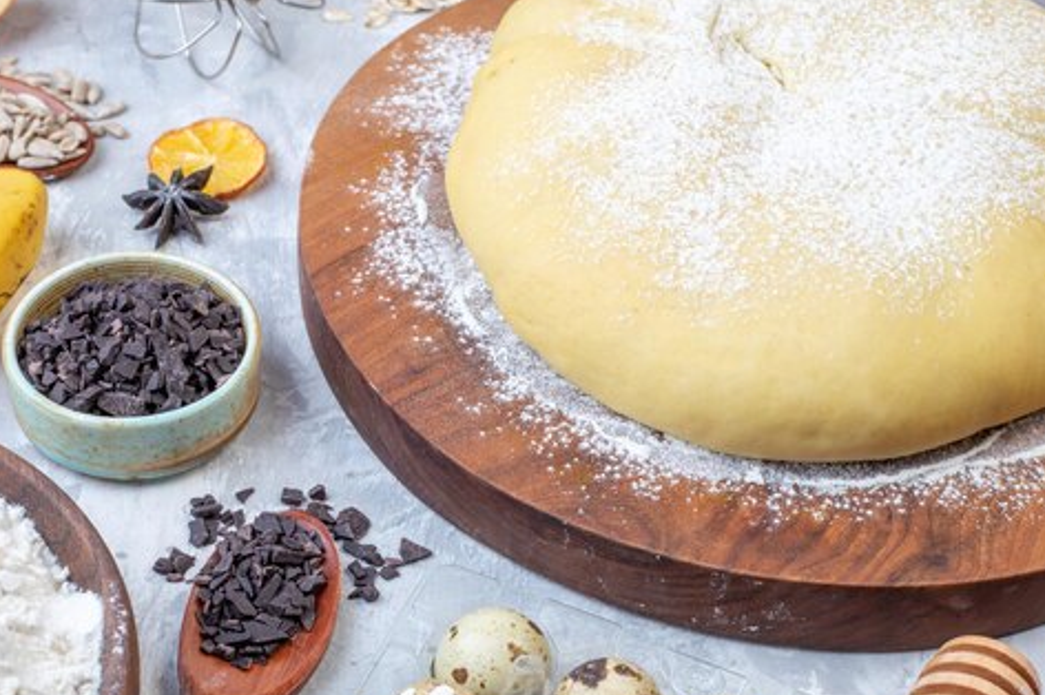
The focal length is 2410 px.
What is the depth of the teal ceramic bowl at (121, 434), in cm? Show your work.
Edges: (1, 362), (262, 362)
Physical span ≈ 7.9 cm
Span in pixels = 262 − 1 = 261 px
Distance = focal length × physical span ÷ span in pixels = 2410 × 7.9 ÷ 261 = 72.9 cm
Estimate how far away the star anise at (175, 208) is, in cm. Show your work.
Edges: (127, 205), (228, 205)
Physical span ≈ 3.5 cm
Span in pixels = 228 − 127 = 101 px
Distance = focal length × physical span ÷ span in pixels = 2410 × 3.5 ÷ 101 = 83.5 cm
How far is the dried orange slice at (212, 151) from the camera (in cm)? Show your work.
Edges: (146, 158), (269, 158)
Physical span ≈ 4.3 cm
Span in pixels = 269 − 146 = 123 px
Distance = focal length × physical span ÷ span in pixels = 2410 × 4.3 ÷ 123 = 84.3 cm
